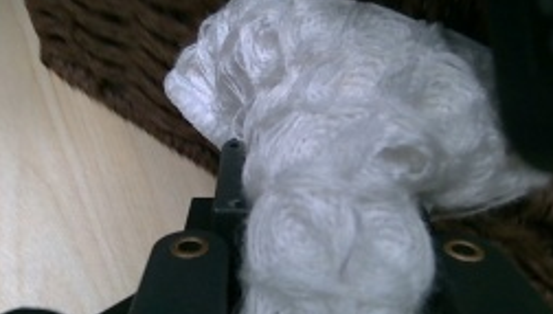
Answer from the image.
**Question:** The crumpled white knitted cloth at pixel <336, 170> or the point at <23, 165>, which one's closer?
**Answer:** The crumpled white knitted cloth at pixel <336, 170>.

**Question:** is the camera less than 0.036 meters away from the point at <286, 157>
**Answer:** No.

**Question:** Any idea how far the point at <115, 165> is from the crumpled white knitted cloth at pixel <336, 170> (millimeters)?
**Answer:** About 114 millimeters.

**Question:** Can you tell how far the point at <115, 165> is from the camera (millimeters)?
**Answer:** About 162 millimeters.

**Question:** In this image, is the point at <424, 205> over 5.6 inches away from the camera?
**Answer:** No.

